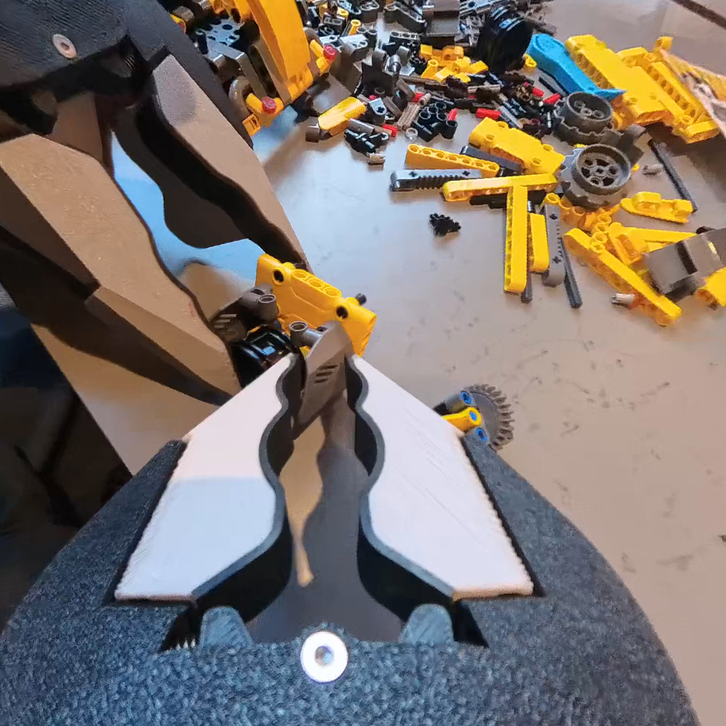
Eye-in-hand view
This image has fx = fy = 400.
<question>What's the depth of the flat grey panel at (328, 357) in this frame?</question>
<answer>around 14.9 cm</answer>
<question>What's the depth of the assembly at (315, 295) in this frame?</question>
<answer>around 16.5 cm</answer>
<question>What's the depth of the surface at (115, 382) in this frame?</question>
<answer>around 16.4 cm</answer>
<question>What's the depth of the grey spoked wheel at (596, 174) in this frame?</question>
<answer>around 24.8 cm</answer>
<question>What's the depth of the surface at (71, 415) in this frame?</question>
<answer>around 27.9 cm</answer>
